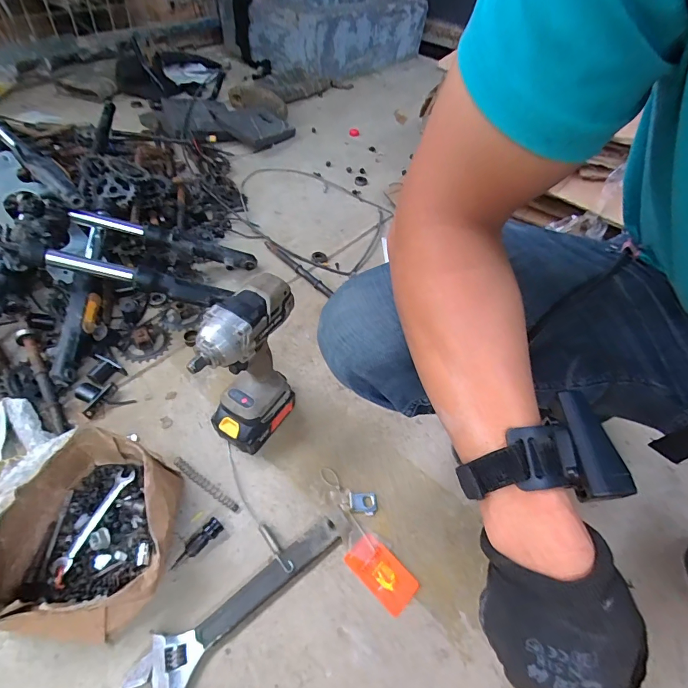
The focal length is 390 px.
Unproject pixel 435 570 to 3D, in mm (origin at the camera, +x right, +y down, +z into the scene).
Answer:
(118, 294, 512)

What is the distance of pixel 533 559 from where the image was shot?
0.747 ft

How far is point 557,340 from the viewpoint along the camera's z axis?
1.152 ft

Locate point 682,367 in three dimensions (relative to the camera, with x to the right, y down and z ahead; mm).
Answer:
(295, 21, 344)

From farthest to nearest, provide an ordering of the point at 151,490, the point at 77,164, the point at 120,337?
the point at 77,164 > the point at 120,337 > the point at 151,490

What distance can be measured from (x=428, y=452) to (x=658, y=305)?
0.37m

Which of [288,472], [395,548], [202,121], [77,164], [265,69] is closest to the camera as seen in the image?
[395,548]

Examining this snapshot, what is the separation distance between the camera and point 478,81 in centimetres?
20.9

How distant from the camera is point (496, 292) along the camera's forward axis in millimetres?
255

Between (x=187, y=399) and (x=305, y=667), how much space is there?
39.5 cm

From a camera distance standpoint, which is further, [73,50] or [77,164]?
[73,50]

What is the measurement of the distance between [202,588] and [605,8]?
60.8 cm

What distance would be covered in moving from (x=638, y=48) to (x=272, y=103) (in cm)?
129.8

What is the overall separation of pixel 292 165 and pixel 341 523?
99.1cm

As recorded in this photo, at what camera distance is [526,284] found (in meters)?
0.33

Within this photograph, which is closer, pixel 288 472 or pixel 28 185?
pixel 288 472

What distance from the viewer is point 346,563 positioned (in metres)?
0.51

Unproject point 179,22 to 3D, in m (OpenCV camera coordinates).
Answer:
(-0.672, -1.319, 1.617)

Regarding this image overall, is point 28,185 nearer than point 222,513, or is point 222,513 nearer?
point 222,513

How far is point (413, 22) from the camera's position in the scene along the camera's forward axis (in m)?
1.76

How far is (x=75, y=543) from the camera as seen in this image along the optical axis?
0.49 m

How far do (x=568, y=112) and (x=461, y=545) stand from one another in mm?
515

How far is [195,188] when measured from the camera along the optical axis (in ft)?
3.18
